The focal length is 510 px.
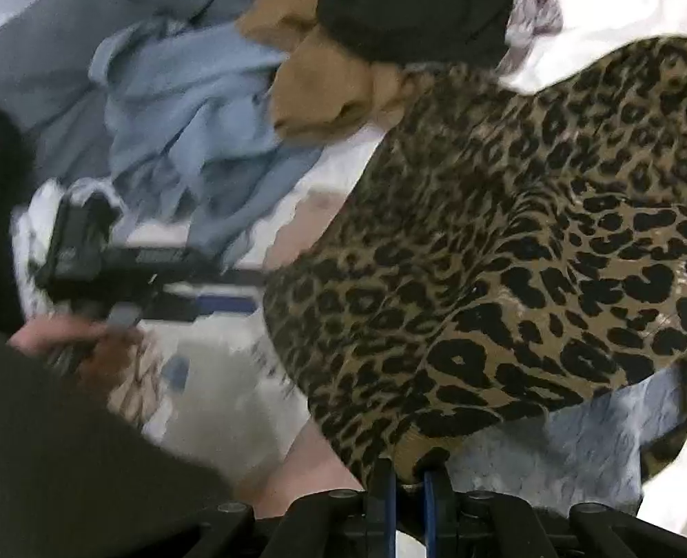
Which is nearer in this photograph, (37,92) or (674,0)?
(674,0)

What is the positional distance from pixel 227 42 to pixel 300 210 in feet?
1.013

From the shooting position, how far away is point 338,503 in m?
0.092

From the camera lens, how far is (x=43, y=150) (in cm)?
79.7

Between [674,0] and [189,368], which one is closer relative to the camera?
[674,0]

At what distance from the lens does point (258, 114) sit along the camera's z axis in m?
0.687

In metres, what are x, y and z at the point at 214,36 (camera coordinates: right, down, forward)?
(-0.207, -0.374, 0.712)

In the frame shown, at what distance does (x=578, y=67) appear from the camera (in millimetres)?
459

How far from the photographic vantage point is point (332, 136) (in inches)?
24.88

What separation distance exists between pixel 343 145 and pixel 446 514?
1.940 feet

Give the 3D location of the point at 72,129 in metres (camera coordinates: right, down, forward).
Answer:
(-0.489, -0.278, 0.799)

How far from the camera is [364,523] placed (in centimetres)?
8.8

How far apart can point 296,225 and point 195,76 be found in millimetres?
302

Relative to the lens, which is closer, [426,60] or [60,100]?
[426,60]

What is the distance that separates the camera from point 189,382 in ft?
2.135

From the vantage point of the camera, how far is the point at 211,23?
2.434ft

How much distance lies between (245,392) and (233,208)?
0.252m

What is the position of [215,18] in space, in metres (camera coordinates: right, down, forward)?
(-0.218, -0.423, 0.736)

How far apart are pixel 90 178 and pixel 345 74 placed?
0.538 metres

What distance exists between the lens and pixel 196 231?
70.5cm

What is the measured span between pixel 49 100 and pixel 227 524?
912mm
